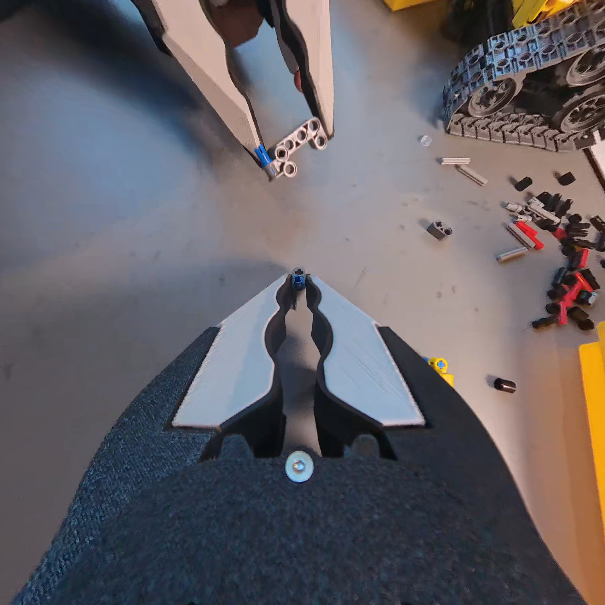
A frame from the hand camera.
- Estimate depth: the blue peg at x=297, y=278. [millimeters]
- 151 mm
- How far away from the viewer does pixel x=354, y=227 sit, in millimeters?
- 179 mm
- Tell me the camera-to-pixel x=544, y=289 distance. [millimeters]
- 183 mm
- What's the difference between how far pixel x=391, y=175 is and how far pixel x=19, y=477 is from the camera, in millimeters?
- 71 mm
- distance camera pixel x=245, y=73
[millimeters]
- 205 mm
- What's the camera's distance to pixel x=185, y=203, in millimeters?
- 170 mm
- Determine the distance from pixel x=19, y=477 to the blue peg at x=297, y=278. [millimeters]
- 170 mm
